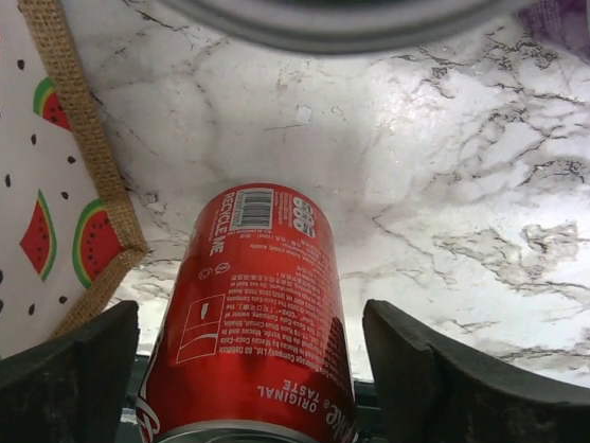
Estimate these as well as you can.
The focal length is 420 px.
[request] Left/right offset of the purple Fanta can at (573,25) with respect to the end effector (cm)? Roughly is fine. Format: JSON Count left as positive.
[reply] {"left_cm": -11}
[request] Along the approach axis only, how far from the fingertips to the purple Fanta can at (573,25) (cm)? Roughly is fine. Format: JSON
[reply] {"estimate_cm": 7}
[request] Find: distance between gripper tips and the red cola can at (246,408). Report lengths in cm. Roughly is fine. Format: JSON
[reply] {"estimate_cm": 5}
